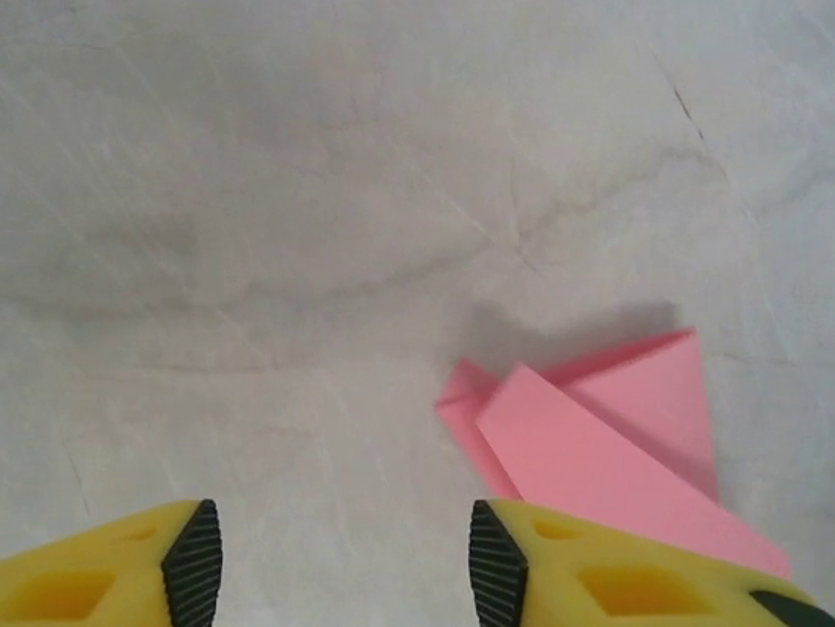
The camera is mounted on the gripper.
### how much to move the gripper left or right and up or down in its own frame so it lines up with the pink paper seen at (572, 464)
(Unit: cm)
5.8 cm right, 3.3 cm down.

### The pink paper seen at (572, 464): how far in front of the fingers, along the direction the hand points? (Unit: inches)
2.1 in.

